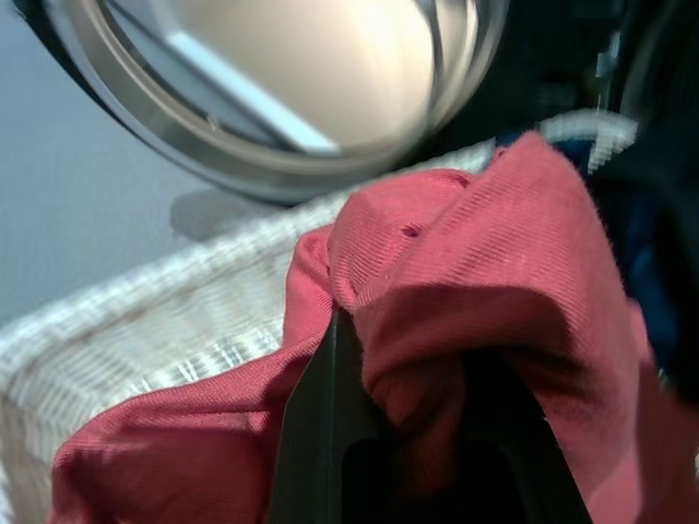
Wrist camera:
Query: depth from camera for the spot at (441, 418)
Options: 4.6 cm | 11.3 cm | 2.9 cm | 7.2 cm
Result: 7.2 cm
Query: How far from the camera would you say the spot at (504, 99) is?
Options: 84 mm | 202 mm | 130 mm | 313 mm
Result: 313 mm
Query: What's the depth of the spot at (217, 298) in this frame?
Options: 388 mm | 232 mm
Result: 232 mm
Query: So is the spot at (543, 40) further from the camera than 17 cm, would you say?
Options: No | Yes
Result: Yes
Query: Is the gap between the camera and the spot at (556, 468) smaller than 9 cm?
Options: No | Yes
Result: Yes
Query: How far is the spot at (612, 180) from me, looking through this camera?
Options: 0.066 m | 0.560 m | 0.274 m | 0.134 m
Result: 0.274 m
